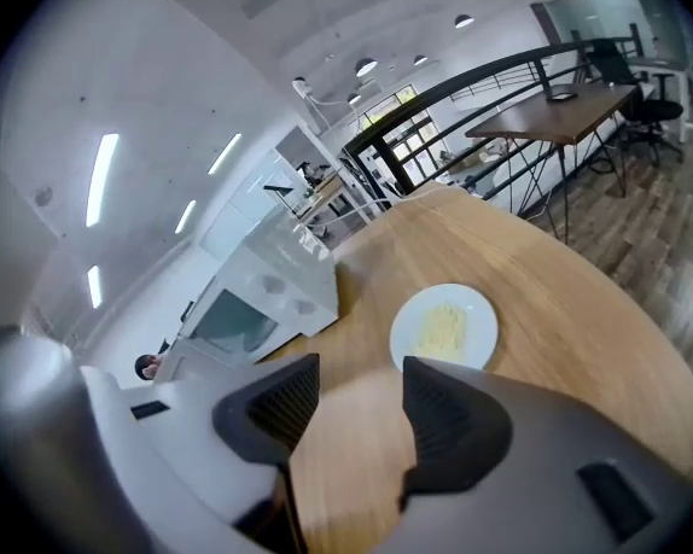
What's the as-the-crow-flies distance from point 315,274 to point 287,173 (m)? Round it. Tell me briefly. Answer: Around 5.30 m.
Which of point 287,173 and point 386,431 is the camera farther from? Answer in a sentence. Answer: I'd go with point 287,173.
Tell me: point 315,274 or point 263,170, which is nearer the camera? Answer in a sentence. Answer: That would be point 315,274.
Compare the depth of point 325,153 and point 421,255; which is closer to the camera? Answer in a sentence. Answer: The nearer one is point 421,255.
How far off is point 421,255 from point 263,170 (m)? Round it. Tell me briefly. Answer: Approximately 5.58 m.
